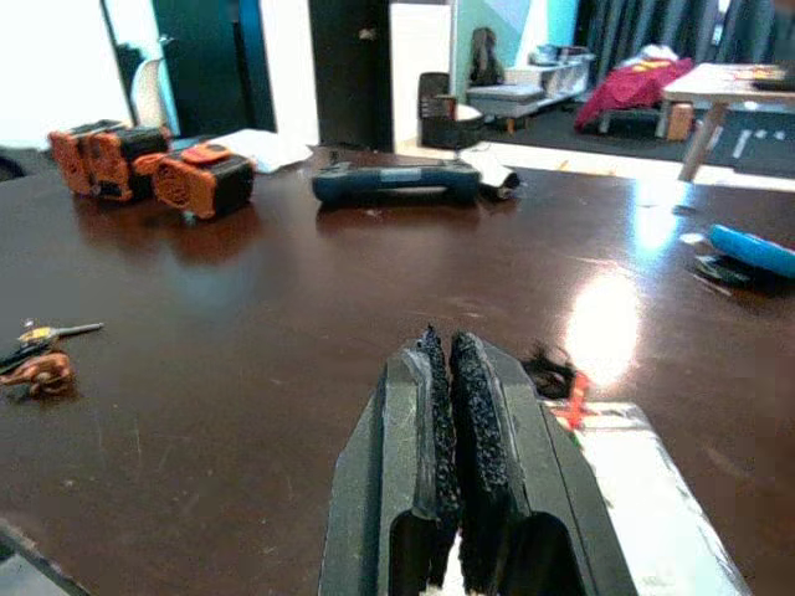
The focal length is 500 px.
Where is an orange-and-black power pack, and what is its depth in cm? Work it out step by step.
Location: (114, 149)
Edges: (128, 129), (134, 198)
Span in the image = √((134 - 128)² + (198 - 129)²) = 69 px
True span ≈ 8.2 cm
Distance from the camera = focal length · true span / span in the image = 500 · 8.2 / 69 = 59.4 cm
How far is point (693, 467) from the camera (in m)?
0.232
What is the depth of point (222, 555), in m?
0.203
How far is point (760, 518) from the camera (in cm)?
20.8
